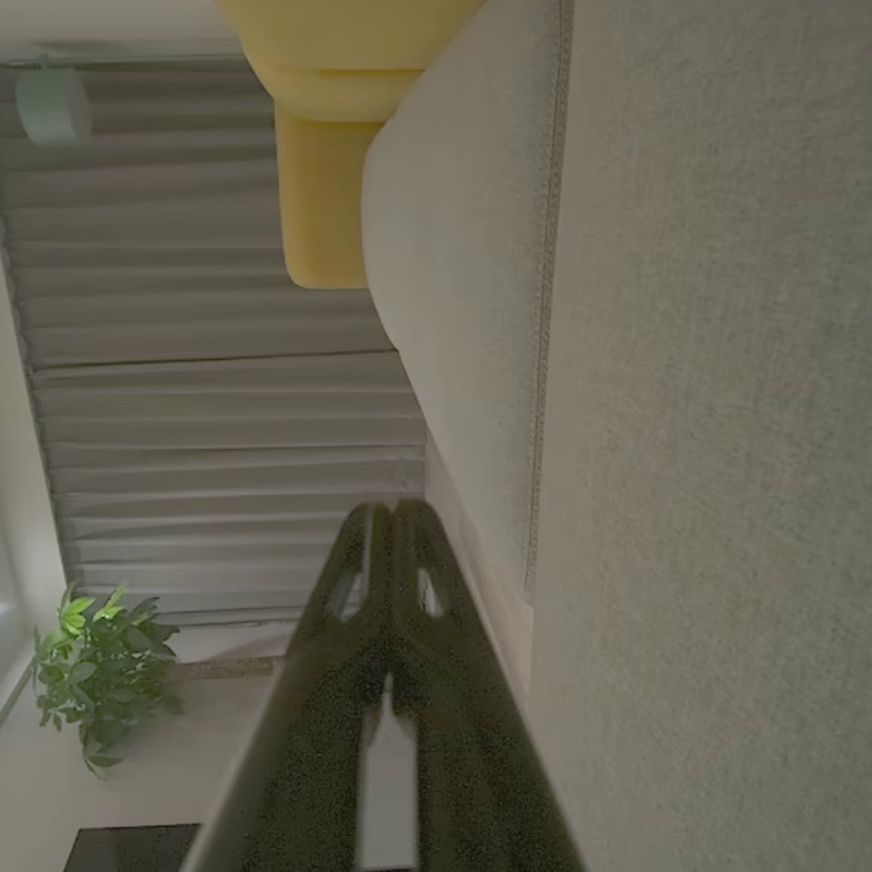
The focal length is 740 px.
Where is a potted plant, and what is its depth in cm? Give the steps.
Location: (104, 667)
Endpoints: (39, 722), (158, 619)
Span in the image = √((158 − 39)² + (722 − 619)²) = 157 px
Real span ≈ 72.2 cm
Depth = focal length × real span ÷ span in the image = 740 × 72.2 ÷ 157 = 340.3 cm
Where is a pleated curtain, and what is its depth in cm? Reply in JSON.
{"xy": [204, 362], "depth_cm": 388.9}
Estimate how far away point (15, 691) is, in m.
3.85
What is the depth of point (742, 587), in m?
0.20
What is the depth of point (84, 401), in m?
3.92
